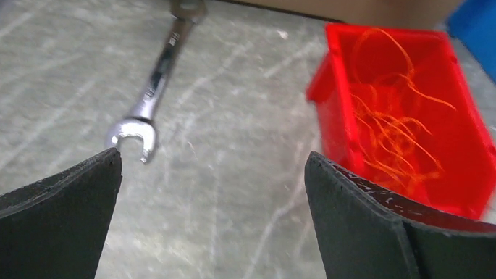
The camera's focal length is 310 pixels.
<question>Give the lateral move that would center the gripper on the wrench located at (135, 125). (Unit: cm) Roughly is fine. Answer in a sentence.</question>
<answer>Measured sideways from the fingers, the position of the wrench located at (135, 125) is 8 cm to the left.</answer>
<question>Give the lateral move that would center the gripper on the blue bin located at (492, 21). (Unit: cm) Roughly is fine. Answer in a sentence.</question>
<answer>Measured sideways from the fingers, the position of the blue bin located at (492, 21) is 31 cm to the right.</answer>
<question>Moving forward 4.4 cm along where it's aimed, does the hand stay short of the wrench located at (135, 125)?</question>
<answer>Yep</answer>
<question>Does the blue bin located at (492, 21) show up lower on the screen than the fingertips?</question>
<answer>Nope.</answer>
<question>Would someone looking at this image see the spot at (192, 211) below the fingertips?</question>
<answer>Yep.</answer>
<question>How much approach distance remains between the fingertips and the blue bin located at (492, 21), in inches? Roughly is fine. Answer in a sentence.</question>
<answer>The fingertips would draw even with the blue bin located at (492, 21) after a forward move of 9 in.</answer>
